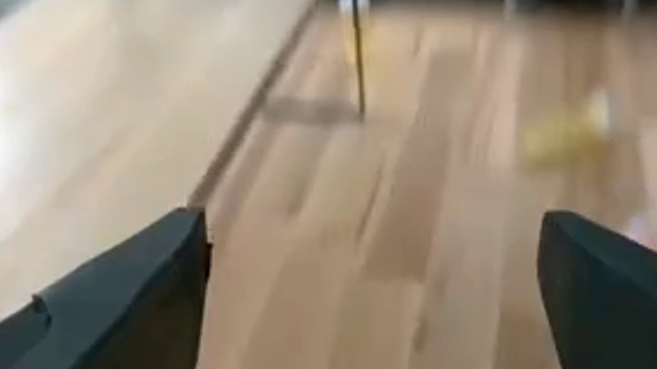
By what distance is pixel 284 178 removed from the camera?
536mm

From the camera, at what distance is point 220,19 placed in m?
0.413

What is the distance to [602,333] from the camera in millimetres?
91

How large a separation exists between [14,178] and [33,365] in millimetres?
269

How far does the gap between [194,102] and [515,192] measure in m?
0.243

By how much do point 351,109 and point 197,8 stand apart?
19.8cm

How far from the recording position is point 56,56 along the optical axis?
0.395 m

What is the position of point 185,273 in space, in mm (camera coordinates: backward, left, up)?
(-91, 17, -10)

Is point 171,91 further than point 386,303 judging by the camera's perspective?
No

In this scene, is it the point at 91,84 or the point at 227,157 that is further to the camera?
the point at 91,84

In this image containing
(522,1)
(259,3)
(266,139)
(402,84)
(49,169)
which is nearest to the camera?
(49,169)

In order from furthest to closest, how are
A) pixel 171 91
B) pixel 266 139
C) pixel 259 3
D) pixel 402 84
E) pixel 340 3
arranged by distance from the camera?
pixel 340 3, pixel 402 84, pixel 266 139, pixel 259 3, pixel 171 91

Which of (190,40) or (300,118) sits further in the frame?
(300,118)

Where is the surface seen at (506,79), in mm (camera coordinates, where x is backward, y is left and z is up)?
(-610, -145, 87)

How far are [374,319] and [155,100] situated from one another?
0.174 m

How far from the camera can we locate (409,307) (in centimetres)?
43.0

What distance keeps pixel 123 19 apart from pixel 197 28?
0.171 feet

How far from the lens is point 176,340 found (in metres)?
0.089

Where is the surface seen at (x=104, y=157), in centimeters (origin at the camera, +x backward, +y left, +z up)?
(-31.4, 9.4, 1.2)

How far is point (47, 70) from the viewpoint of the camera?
0.384 m

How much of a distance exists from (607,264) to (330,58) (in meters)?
0.592

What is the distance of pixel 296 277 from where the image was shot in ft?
1.502

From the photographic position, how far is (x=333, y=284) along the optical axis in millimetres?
449
